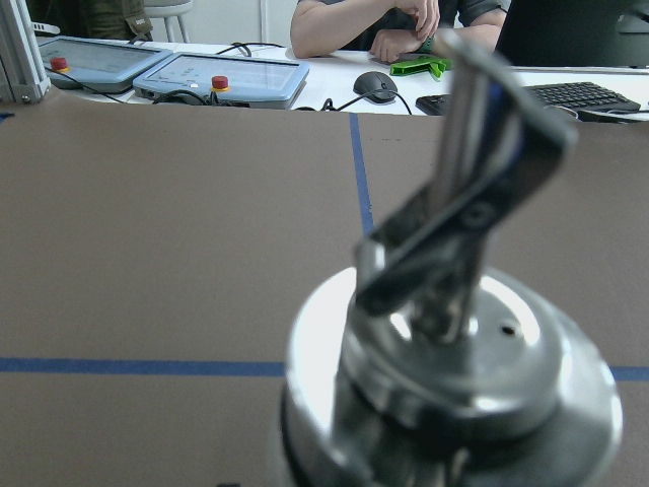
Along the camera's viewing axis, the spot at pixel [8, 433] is 23.2 centimeters out.
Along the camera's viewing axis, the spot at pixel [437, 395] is 8.9 centimeters out.
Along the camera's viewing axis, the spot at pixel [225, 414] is 24.8 centimeters out.
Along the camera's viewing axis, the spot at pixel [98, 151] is 48.0 centimeters out.
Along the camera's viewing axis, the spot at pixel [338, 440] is 9.1 centimeters out.
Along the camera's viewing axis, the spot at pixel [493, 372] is 9.3 centimeters out.
